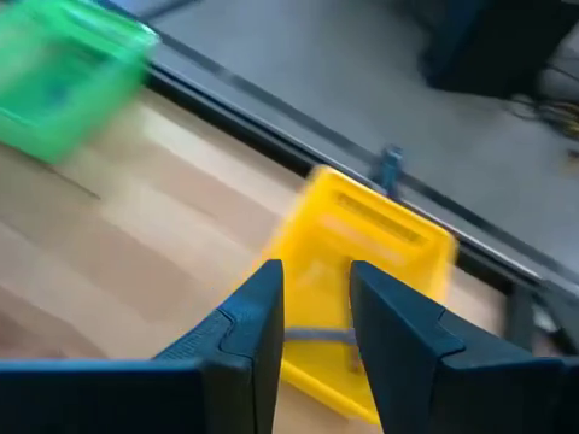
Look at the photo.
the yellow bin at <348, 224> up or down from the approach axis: down
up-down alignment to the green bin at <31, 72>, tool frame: 0.053 m up
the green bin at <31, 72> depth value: 0.354 m
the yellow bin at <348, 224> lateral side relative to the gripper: right
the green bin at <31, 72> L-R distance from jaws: 0.245 m left
